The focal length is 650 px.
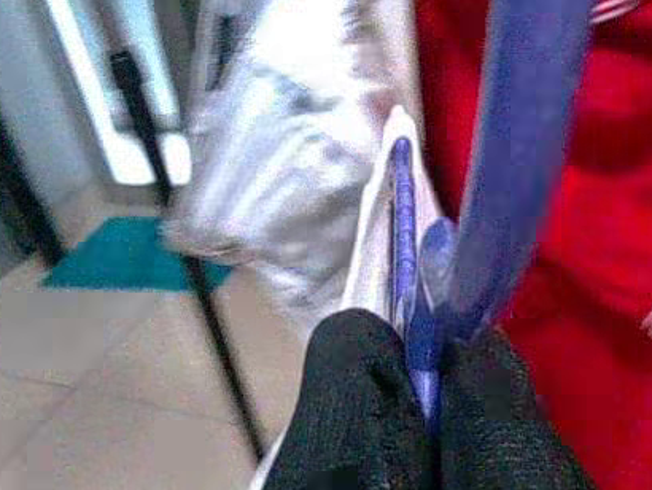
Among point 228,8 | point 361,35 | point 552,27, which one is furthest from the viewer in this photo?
point 228,8

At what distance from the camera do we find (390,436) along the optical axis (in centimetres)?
6.4

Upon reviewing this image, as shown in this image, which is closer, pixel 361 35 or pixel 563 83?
pixel 563 83

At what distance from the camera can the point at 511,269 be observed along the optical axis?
0.201ft

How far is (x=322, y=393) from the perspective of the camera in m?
0.071

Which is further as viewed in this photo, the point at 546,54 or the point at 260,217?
the point at 260,217

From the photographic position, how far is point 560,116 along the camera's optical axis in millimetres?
54

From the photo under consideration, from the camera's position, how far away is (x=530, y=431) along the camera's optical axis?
6.4 cm

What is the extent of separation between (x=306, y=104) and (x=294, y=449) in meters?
0.277

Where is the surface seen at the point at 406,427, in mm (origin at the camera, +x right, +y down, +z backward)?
(9, 19, -67)

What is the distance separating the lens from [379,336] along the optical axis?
8.0cm

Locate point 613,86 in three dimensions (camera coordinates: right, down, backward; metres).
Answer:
(0.136, -0.075, -0.303)

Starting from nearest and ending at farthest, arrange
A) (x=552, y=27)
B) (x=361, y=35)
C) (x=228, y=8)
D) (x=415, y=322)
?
(x=552, y=27) → (x=415, y=322) → (x=361, y=35) → (x=228, y=8)

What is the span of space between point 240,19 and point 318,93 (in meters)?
0.196

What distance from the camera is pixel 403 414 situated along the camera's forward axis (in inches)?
2.68

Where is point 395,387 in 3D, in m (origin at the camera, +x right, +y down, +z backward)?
(0.008, 0.016, -0.071)

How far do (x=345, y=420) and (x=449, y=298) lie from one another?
18mm

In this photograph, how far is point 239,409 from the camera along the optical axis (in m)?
0.719

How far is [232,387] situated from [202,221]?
36.1 cm

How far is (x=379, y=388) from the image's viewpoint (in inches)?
2.75

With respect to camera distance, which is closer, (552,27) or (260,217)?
(552,27)
